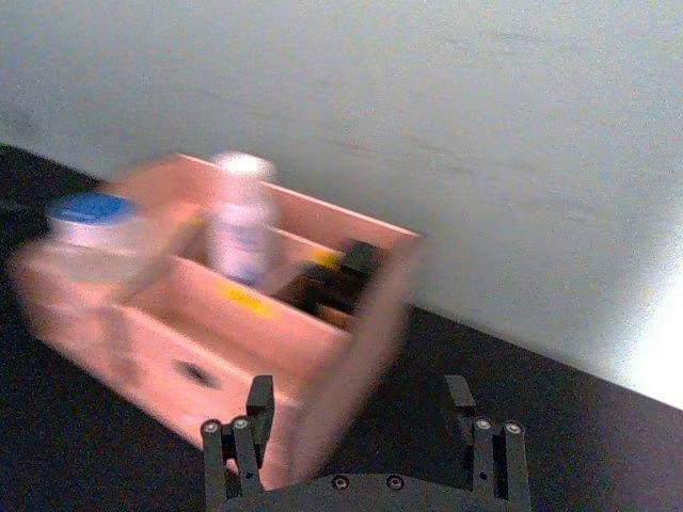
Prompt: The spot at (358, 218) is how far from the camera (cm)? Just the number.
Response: 37.1

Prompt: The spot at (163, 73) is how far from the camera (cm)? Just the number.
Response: 53.5

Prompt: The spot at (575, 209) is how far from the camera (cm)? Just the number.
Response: 38.2

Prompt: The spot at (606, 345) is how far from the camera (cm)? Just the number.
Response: 42.2

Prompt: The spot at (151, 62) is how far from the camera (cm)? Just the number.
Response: 53.7

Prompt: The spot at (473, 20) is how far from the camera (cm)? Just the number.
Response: 35.4

